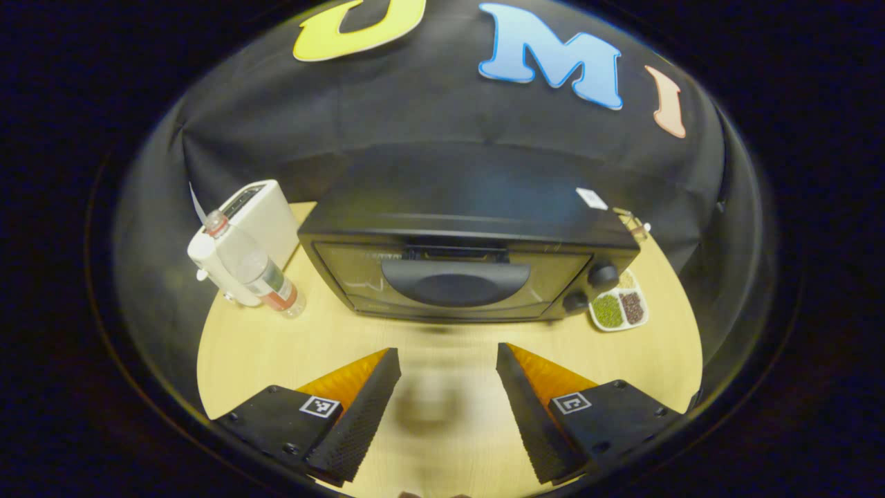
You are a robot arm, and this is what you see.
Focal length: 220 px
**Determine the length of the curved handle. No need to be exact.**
~0.10 metres

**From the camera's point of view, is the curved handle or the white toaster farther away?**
The white toaster

